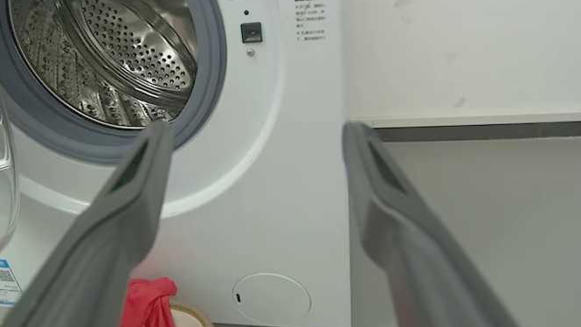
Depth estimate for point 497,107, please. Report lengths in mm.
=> 1088
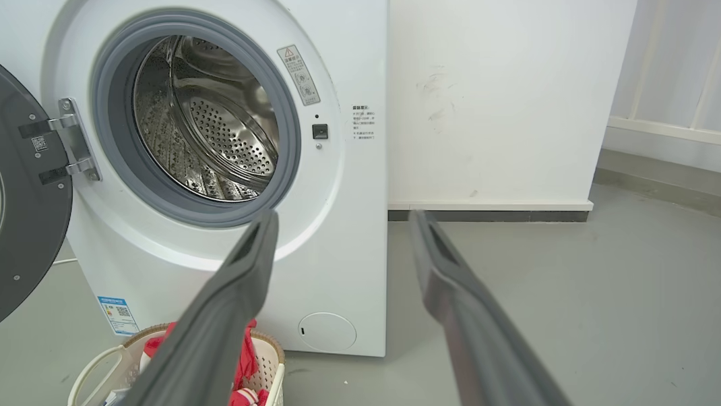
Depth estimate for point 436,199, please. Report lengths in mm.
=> 1151
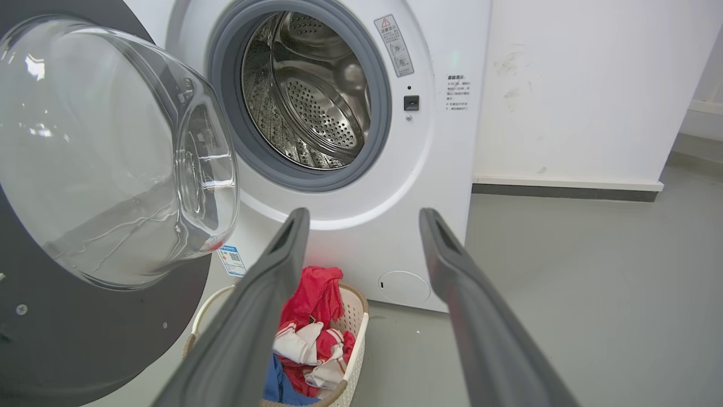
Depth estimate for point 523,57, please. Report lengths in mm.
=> 817
